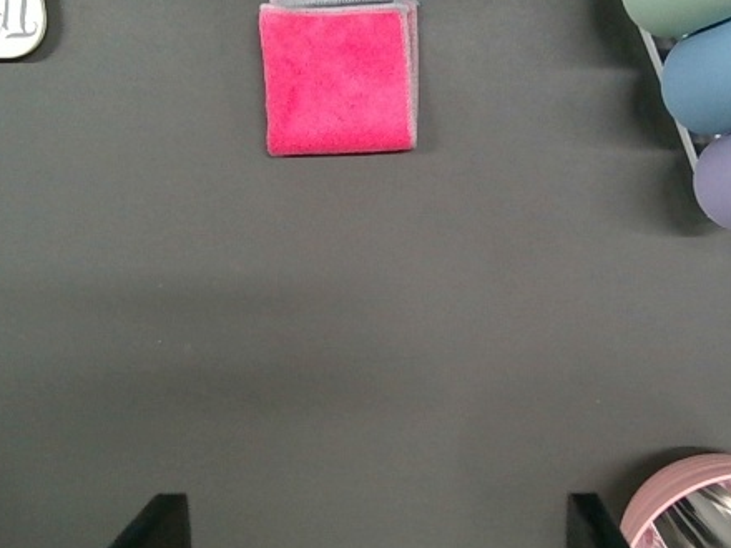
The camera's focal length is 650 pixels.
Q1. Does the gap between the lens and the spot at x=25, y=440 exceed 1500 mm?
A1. no

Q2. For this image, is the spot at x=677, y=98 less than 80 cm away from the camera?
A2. yes

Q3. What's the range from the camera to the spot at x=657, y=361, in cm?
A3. Roughly 57.0 cm.

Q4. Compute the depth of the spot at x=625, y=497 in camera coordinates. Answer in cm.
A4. Its depth is about 60.3 cm.

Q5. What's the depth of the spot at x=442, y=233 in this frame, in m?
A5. 0.554 m or so.

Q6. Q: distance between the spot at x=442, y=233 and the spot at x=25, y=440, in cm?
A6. About 44.3 cm, straight-line.

